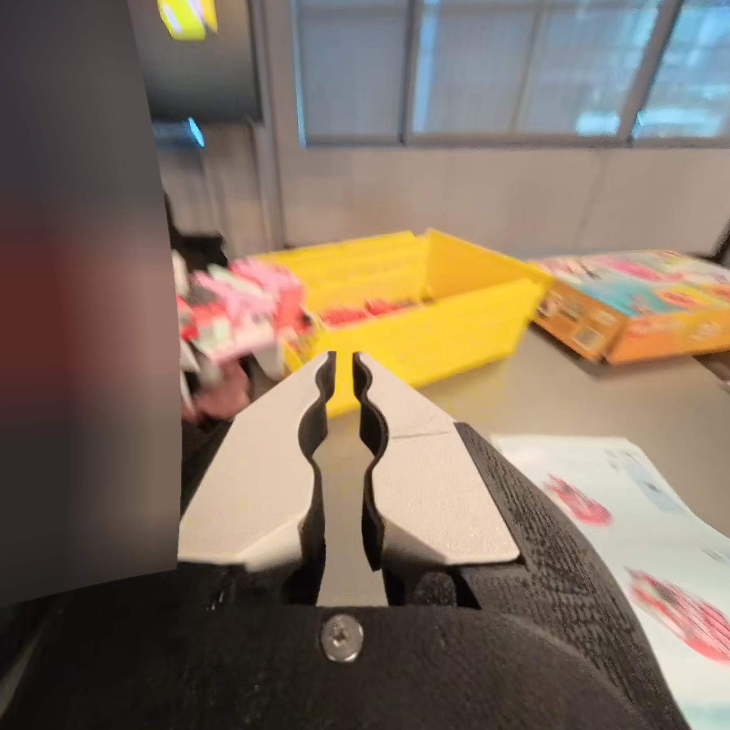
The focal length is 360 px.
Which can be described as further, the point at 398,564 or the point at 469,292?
the point at 469,292

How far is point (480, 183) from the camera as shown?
9.134 feet

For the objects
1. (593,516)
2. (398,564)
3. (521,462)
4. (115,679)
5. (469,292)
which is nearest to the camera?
(115,679)

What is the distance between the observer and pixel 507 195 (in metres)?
2.82

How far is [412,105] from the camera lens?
8.471 ft

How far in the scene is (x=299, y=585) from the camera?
220mm

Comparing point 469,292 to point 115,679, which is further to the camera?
point 469,292

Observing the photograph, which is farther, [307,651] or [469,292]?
[469,292]

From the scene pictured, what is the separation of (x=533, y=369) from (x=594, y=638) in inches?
16.28

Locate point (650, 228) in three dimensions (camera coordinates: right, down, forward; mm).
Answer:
(2145, -1017, 2923)

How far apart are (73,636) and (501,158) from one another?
10.516 ft

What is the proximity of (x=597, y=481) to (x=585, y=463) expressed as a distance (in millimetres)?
18

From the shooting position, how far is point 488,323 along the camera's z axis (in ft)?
1.33

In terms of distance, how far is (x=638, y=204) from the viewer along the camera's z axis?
9.314ft

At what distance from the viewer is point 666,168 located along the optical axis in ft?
8.94

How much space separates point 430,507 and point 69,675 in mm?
62

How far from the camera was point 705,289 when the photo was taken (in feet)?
1.58

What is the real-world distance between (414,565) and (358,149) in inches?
119.81

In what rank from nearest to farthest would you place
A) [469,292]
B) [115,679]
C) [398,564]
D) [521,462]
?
1. [115,679]
2. [398,564]
3. [521,462]
4. [469,292]

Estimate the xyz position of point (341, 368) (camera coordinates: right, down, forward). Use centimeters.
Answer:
(-2.2, 0.4, 32.3)

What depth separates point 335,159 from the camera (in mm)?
2700

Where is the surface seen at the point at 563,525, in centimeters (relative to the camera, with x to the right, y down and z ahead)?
(3.8, 3.1, 7.0)

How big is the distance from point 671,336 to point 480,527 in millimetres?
501
